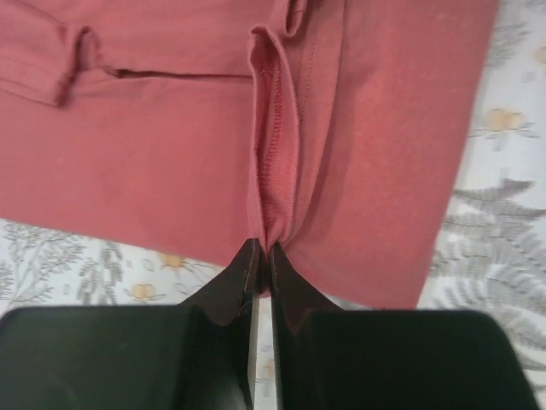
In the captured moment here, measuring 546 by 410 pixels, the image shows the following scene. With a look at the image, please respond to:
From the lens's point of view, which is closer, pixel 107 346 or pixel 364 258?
pixel 107 346

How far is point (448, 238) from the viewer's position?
0.657 feet

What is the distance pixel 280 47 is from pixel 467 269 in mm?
166

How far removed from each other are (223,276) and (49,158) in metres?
0.208

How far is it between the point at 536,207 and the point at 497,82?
0.076 meters

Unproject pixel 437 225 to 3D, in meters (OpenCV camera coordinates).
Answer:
(0.098, 0.010, 0.191)

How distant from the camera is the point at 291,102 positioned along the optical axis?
0.550ft

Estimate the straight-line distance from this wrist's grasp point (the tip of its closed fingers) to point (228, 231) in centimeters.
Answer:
7.0

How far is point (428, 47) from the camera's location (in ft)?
0.572

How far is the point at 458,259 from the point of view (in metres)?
0.200

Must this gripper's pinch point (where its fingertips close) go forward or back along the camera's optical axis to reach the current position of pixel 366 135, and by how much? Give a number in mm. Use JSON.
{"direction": "forward", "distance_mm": 33}

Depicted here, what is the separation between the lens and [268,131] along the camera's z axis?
0.169m

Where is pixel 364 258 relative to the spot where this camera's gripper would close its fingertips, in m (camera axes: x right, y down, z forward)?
(0.056, 0.010, 0.035)

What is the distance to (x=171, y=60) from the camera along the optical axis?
0.213 meters

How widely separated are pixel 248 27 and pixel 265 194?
11.3cm

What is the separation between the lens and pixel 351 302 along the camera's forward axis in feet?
0.622

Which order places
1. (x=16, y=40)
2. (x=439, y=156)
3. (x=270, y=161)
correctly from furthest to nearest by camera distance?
1. (x=16, y=40)
2. (x=439, y=156)
3. (x=270, y=161)

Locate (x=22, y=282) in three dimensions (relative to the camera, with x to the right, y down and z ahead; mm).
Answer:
(-192, 58, 261)

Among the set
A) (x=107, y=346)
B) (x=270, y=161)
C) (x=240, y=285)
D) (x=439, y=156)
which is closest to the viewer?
(x=107, y=346)

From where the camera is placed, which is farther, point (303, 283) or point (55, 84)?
point (55, 84)

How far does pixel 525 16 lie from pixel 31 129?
0.323 meters

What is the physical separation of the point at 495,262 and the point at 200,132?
196 millimetres

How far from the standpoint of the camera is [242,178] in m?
0.207

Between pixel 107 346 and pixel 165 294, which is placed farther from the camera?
pixel 165 294

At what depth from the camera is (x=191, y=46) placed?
0.210m

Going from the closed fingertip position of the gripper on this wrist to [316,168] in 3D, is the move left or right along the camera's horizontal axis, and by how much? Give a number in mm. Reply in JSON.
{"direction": "right", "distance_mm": 27}

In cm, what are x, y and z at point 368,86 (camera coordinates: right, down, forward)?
(5.5, -6.5, 18.0)
